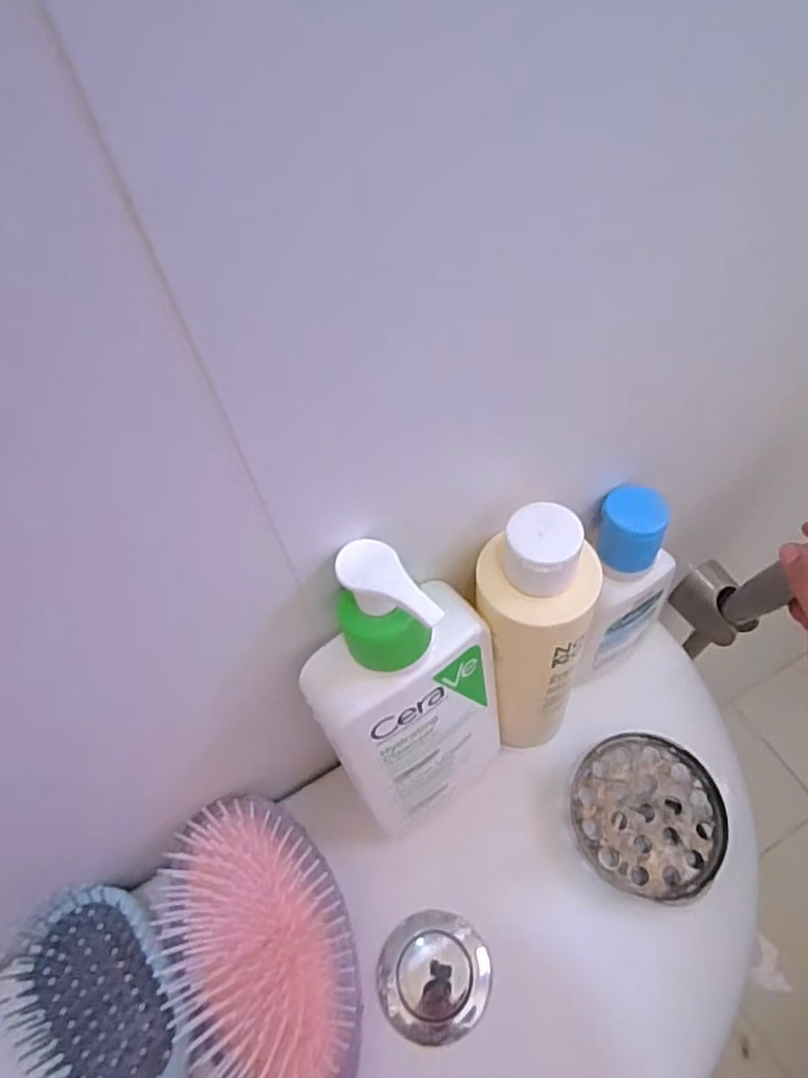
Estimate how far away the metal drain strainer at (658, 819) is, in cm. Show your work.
Edge pixels: (651, 734), (651, 901)
Actual size ≈ 8.0 cm
Size in the image = 901 - 734 = 167 px
Focal length ≈ 650 px
Depth = focal length * actual size / size in the image = 650 * 8.0 / 167 = 31.1 cm
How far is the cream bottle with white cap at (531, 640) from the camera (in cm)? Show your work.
Edge pixels: (537, 502), (537, 746)
Actual size ≈ 10.4 cm
Size in the image = 746 - 502 = 244 px
Depth = focal length * actual size / size in the image = 650 * 10.4 / 244 = 27.7 cm
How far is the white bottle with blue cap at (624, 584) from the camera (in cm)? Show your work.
Edge pixels: (622, 485), (597, 676)
Actual size ≈ 9.4 cm
Size in the image = sqrt((622 - 597)^2 + (676 - 485)^2) = 193 px
Depth = focal length * actual size / size in the image = 650 * 9.4 / 193 = 31.7 cm
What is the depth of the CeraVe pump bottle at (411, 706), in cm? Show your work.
Edge pixels: (387, 543), (389, 835)
Actual size ≈ 11.9 cm
Size in the image = sqrt((389 - 387)^2 + (835 - 543)^2) = 292 px
Depth = focal length * actual size / size in the image = 650 * 11.9 / 292 = 26.5 cm
